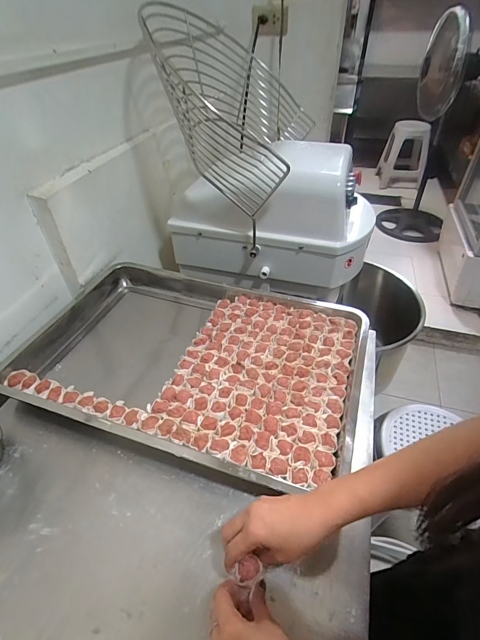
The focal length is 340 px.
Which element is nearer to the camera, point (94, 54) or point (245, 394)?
point (245, 394)

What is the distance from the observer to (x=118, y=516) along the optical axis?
458 millimetres

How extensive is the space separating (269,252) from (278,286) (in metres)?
0.11

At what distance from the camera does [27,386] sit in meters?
0.58

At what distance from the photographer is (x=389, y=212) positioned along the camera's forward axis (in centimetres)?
252.5

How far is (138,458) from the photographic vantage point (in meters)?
0.52

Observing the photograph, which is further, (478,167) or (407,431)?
(478,167)

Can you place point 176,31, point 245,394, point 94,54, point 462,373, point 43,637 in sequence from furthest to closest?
point 462,373 > point 176,31 > point 94,54 > point 245,394 > point 43,637

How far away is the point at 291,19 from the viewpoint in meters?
1.24

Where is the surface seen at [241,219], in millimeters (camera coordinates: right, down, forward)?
(5, -246, 849)

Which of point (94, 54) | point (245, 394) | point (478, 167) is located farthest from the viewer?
point (478, 167)

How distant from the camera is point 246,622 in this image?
1.068ft

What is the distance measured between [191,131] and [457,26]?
3.235 ft

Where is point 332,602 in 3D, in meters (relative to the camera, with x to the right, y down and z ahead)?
(0.105, 0.320, 0.385)

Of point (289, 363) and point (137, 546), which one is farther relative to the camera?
point (289, 363)

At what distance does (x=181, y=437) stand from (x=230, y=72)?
39.66 inches

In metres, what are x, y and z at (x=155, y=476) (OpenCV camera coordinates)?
(-0.121, 0.226, 0.499)

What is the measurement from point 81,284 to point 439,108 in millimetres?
1875

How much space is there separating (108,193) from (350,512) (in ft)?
2.60

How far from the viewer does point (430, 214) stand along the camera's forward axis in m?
2.39

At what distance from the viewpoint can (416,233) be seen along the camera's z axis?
2.34m

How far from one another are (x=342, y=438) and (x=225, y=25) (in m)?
1.58

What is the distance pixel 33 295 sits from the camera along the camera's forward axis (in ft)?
2.27
